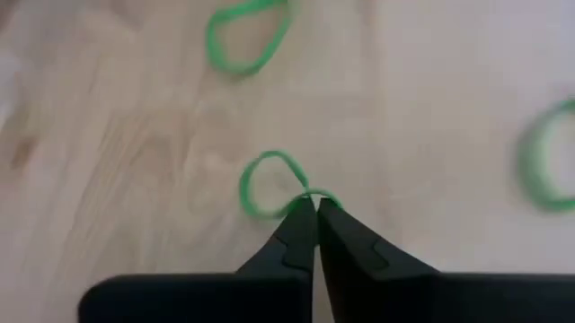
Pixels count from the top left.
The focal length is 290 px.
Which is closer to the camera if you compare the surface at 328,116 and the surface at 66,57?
The surface at 328,116.
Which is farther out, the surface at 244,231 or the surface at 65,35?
The surface at 65,35.
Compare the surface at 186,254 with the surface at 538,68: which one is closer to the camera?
The surface at 186,254.
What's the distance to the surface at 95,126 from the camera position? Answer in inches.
~6.0 in.
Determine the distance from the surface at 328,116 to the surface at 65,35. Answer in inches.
~6.9 in.
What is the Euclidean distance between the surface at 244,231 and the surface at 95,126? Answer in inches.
~3.9 in.
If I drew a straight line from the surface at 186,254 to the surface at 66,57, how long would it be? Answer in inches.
~5.8 in.
